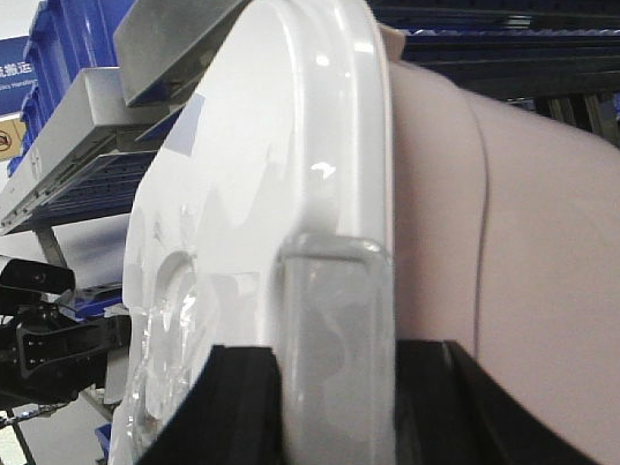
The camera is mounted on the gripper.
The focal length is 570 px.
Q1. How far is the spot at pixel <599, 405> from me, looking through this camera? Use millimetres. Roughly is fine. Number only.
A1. 155

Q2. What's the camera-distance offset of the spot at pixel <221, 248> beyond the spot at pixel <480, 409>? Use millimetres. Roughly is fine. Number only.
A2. 69

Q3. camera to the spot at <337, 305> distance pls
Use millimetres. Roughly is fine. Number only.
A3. 98

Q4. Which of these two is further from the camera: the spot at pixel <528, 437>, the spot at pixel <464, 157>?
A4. spot at pixel <464, 157>

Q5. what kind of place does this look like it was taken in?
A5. it looks like an indoor storage or work area with blue and grey bins or shelving in the background.

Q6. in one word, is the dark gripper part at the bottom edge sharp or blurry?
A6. blurry

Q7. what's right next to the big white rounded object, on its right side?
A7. a large pale pink surface is right next to it.

